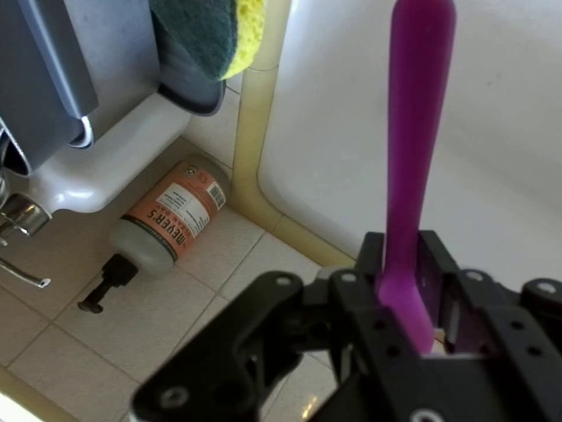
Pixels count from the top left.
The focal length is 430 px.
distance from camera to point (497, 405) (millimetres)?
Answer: Approximately 79 mm.
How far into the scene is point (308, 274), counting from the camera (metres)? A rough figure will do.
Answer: Approximately 0.48 m.
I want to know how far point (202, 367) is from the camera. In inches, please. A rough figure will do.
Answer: Depth: 4 in.
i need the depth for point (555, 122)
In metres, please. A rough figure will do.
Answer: Somewhere near 0.40 m.
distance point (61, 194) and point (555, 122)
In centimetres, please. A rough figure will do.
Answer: approx 44 cm
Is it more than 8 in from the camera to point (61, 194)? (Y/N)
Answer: Y
